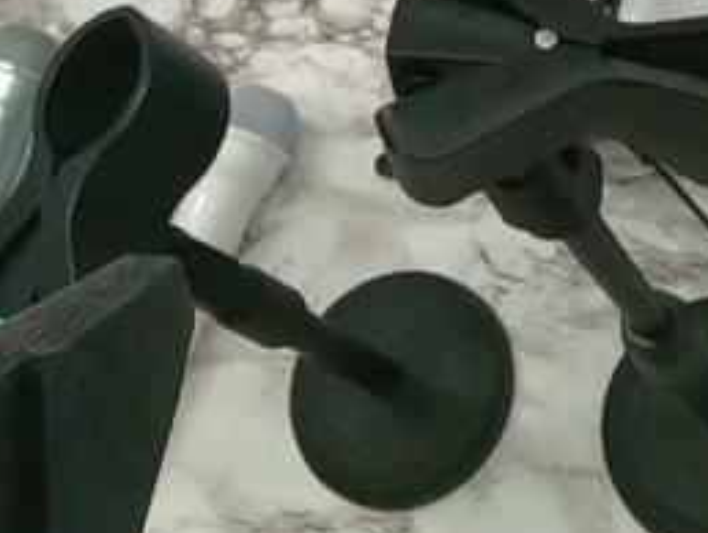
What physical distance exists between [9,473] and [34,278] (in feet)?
0.734

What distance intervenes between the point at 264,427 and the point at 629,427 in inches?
7.26

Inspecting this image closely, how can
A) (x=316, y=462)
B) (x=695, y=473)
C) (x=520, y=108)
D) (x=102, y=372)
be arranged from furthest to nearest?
(x=316, y=462), (x=695, y=473), (x=520, y=108), (x=102, y=372)

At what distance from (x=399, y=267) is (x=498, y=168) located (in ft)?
1.174

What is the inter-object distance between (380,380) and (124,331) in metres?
0.363

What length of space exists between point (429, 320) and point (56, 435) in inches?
15.65

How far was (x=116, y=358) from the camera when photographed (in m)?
0.131

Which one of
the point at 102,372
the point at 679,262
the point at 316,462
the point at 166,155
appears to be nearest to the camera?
the point at 102,372

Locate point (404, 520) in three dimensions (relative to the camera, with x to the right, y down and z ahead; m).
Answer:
(0.024, 0.112, 0.497)

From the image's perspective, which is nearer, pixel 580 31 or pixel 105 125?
pixel 580 31

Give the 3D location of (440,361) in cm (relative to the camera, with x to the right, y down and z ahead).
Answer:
(4.0, 4.2, 49.8)

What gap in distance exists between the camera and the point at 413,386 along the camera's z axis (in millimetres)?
497

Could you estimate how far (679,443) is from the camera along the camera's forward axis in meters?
0.436

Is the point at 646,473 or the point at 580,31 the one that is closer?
the point at 580,31

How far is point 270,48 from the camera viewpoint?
25.05 inches

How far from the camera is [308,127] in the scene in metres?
0.603

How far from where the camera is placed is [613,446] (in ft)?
1.492

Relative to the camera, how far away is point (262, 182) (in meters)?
0.593

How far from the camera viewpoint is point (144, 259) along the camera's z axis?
0.146 m

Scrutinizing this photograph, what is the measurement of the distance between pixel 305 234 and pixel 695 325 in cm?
28.4

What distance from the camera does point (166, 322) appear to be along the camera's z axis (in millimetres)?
147

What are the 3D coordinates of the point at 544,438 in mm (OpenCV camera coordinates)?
(84, 75, 477)

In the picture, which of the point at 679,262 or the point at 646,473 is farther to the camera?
the point at 679,262
